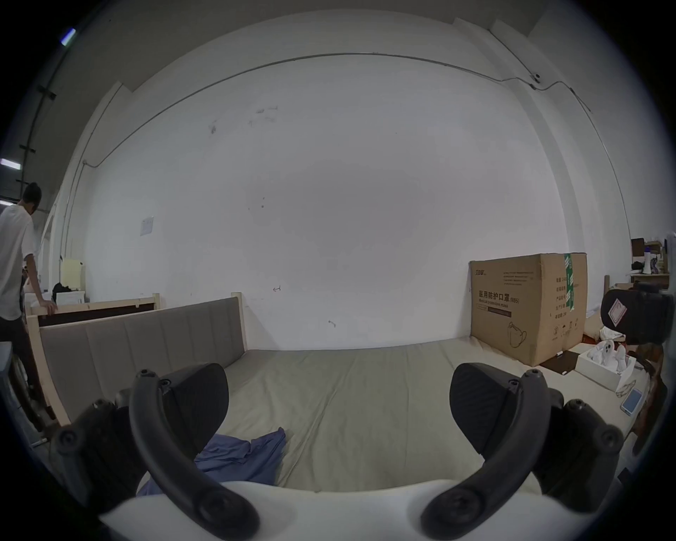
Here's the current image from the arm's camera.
Say whether pixel x=188, y=337 sits closer to the lens than pixel x=435, y=286 does. Answer yes or no.
Answer:
Yes.
What's the depth of pixel x=226, y=170 in this frame?
Answer:
4.1 ft.
what's the real distance pixel x=301, y=124 to pixel x=188, y=337
Answer:
5.0 ft.
Camera-to-pixel x=262, y=123 range?
Answer:
4.1 ft.
What's the depth of pixel x=172, y=280 in this frame?
Answer:
4.1 ft.
Along the viewing direction, how far away is pixel x=297, y=226?
Answer:
4.0 ft.
Give the depth of pixel x=301, y=124 relative to the camera.
Answer:
4.0 ft.
